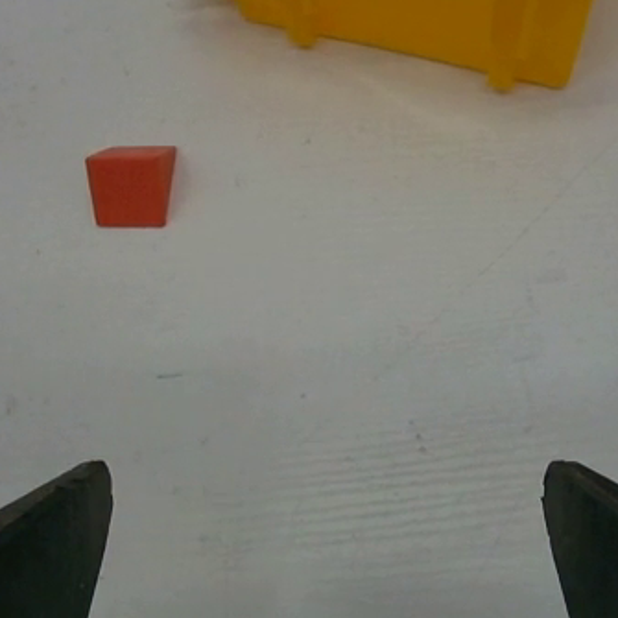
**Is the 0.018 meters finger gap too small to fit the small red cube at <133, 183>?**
yes

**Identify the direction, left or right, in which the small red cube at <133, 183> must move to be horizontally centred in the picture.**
right

